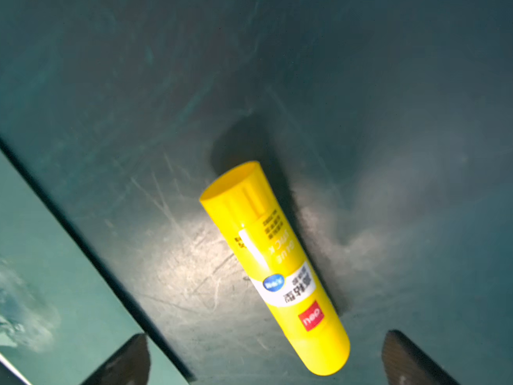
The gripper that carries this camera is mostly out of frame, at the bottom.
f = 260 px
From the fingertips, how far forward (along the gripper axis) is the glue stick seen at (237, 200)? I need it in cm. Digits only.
2.0
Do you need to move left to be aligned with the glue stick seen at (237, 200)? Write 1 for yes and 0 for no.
1
